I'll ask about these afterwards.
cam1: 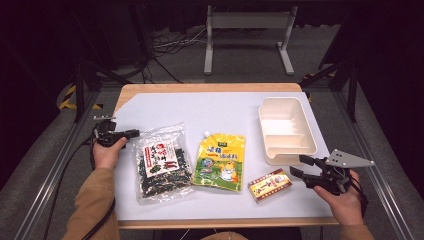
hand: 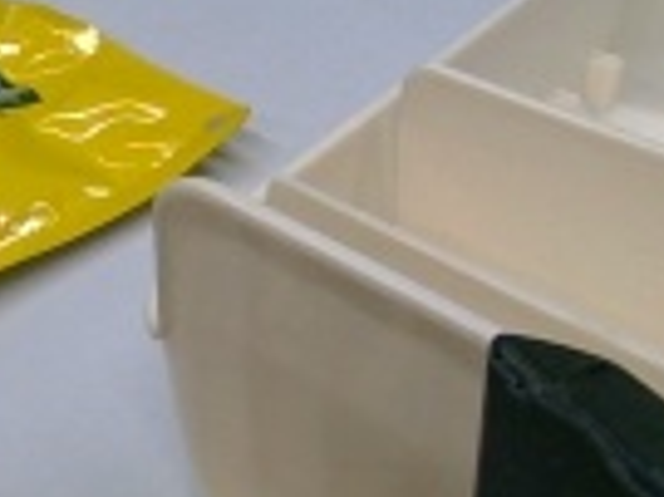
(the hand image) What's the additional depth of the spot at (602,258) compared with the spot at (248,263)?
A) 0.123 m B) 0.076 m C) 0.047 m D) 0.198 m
B) 0.076 m

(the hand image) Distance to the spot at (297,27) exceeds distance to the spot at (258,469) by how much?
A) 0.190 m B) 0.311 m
A) 0.190 m

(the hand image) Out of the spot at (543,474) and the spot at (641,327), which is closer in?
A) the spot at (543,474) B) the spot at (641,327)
A) the spot at (543,474)

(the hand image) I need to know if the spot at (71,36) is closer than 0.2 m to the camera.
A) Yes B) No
B) No

